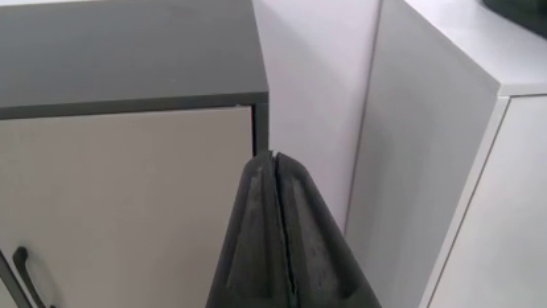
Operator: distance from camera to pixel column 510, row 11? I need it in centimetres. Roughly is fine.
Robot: ~47 cm
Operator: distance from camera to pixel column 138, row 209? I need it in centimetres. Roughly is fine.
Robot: ~41 cm
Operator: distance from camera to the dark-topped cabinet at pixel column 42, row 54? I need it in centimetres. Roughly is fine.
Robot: ~44 cm
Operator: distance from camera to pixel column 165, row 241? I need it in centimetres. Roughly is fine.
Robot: ~44 cm
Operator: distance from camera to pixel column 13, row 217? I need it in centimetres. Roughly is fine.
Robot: ~40 cm
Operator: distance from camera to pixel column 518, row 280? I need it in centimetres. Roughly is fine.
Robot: ~49 cm
